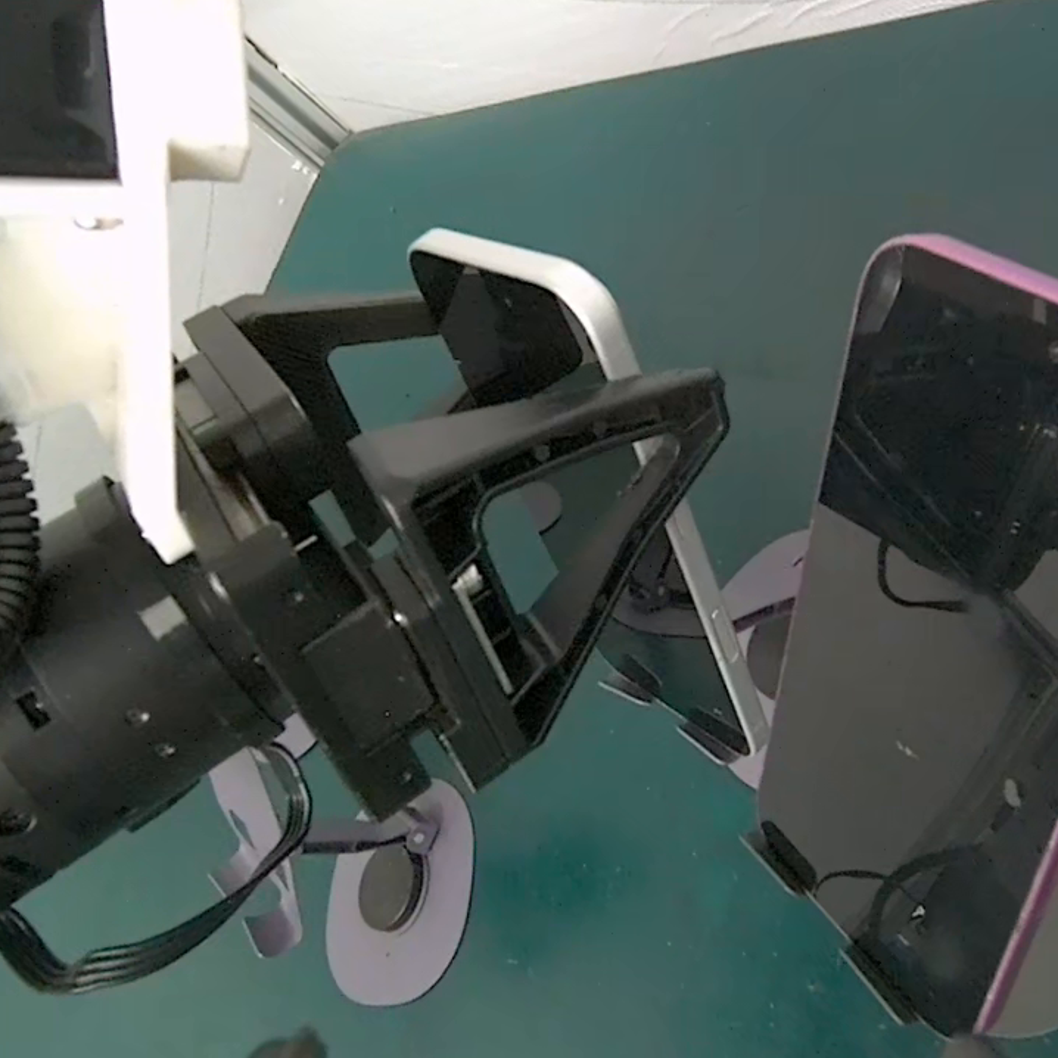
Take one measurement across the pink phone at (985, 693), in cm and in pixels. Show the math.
Physical size ≈ 14.7 cm
Edge pixels: (928, 1028), (1056, 280)
Size in the image = √((1056 − 928)² + (1028 − 280)²) = 759 px
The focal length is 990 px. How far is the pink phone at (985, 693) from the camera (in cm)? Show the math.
Distance = focal length × physical size ÷ size in the image = 990 × 14.7 ÷ 759 = 19.2 cm
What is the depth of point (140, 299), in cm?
16.2
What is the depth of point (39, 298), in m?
0.165
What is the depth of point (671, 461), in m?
0.202
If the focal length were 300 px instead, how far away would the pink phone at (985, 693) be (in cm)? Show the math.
Distance = focal length × physical size ÷ size in the image = 300 × 14.7 ÷ 759 = 5.8 cm
